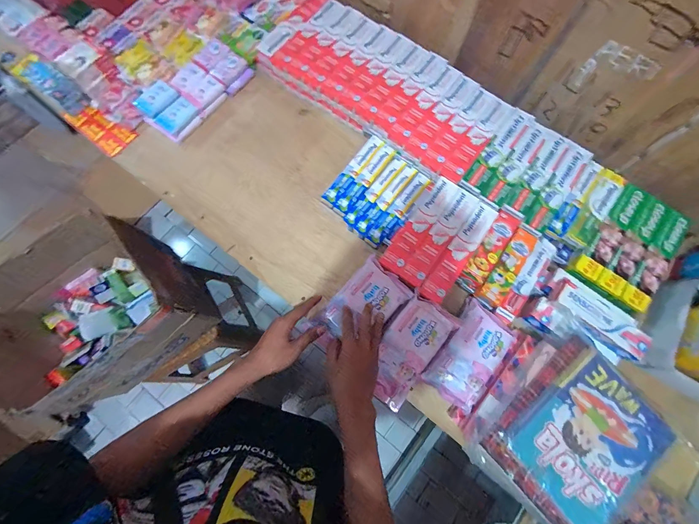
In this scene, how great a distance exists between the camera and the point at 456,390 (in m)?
0.531

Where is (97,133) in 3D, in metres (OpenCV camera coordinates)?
(-0.568, -0.291, 0.713)

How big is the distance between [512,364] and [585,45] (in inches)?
22.71

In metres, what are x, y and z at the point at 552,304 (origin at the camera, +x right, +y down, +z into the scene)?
(0.370, 0.078, 0.577)

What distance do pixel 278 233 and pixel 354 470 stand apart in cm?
45.4

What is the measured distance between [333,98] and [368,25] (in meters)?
0.209

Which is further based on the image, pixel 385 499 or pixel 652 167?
pixel 652 167

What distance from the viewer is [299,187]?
72.2 centimetres

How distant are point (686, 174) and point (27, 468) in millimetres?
1090

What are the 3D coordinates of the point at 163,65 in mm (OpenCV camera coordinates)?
(-412, -435, 700)

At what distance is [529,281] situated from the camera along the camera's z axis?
60.6cm

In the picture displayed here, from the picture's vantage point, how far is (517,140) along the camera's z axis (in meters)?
0.657

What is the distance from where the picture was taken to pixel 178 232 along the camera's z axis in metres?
1.466

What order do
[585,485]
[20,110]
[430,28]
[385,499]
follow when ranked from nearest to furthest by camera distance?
[385,499] < [585,485] < [430,28] < [20,110]

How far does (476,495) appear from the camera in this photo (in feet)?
3.762

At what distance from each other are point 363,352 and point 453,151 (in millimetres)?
438

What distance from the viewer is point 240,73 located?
73.9 cm

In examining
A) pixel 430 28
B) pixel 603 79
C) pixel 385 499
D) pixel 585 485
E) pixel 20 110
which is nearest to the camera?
pixel 385 499

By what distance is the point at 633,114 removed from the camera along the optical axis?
580 mm

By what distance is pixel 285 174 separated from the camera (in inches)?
28.56

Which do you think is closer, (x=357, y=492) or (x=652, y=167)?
(x=357, y=492)

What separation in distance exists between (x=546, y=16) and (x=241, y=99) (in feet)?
2.086

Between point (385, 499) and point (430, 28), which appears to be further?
point (430, 28)
